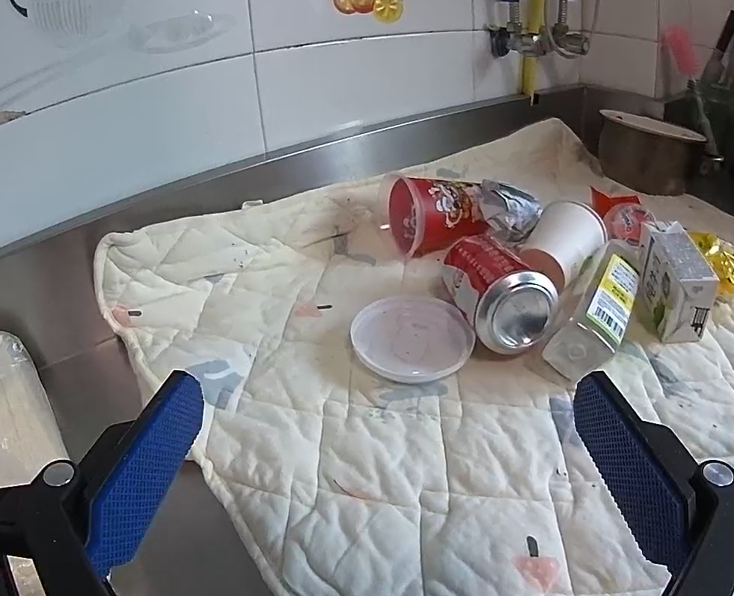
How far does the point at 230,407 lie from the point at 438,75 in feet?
1.58

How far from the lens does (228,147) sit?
433mm

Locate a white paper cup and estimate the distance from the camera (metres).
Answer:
[568, 234], 0.388 metres

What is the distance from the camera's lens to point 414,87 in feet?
1.77

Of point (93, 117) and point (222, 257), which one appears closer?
point (93, 117)

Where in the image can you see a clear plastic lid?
[412, 340]

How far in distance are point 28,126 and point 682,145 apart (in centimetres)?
78.2

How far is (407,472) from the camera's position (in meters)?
0.27

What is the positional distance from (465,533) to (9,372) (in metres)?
0.34

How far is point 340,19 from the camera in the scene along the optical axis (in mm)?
437

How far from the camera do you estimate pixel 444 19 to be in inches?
20.31

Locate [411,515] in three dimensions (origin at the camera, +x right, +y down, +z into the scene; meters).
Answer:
(0.024, 0.126, 0.245)

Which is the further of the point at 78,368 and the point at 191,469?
the point at 78,368

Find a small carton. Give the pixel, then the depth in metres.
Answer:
(676, 280), 0.303 metres

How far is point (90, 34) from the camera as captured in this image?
0.30m

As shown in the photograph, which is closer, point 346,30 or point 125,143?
point 125,143

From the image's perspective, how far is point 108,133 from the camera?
35.2 cm

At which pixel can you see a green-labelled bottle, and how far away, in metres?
[598, 312], 0.292 metres

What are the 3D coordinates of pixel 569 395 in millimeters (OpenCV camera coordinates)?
(147, 74, 310)

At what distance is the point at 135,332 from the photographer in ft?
1.25

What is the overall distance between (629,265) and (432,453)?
8.94 inches

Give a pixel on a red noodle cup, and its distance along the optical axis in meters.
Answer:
(429, 212), 0.437 meters

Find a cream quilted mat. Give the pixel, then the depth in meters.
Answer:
(422, 481), 0.264 meters
